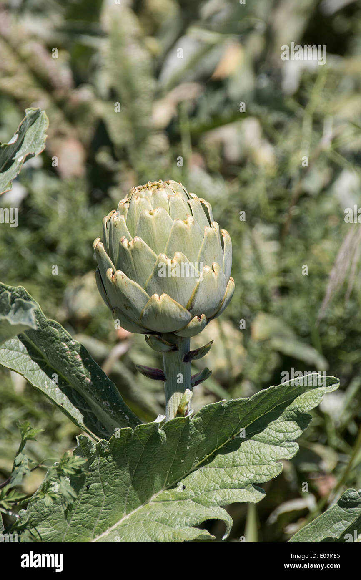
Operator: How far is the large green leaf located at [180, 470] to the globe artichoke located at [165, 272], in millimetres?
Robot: 141
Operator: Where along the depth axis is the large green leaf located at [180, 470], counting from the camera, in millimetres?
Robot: 581
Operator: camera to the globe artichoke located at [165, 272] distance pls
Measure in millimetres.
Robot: 547
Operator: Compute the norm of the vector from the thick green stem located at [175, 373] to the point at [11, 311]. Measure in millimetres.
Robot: 142
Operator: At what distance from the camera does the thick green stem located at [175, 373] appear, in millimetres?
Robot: 588
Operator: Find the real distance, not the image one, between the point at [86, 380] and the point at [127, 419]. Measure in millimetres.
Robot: 42
